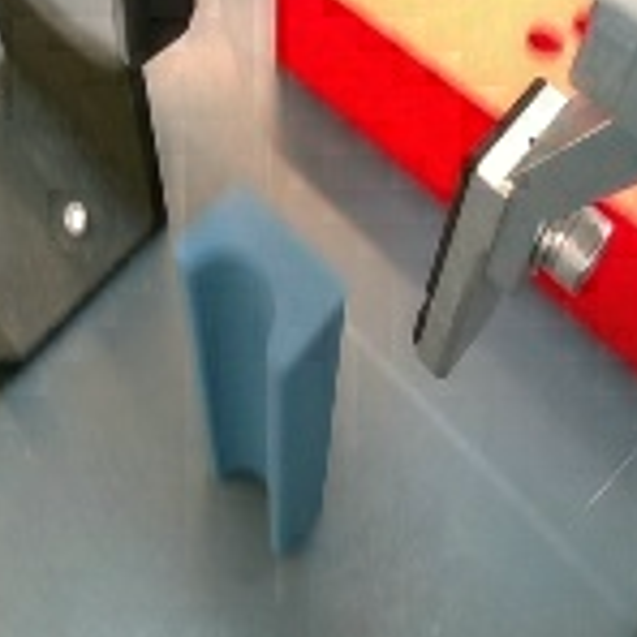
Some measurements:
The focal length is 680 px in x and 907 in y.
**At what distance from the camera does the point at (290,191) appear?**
Close to 30.2cm.

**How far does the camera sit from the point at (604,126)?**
9.8cm from the camera.

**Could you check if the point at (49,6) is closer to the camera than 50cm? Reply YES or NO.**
YES.

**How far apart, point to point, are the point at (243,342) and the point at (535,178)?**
That's roughly 10.3cm.

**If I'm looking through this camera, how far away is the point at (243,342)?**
Close to 19.0cm.

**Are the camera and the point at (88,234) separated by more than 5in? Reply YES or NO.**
YES.

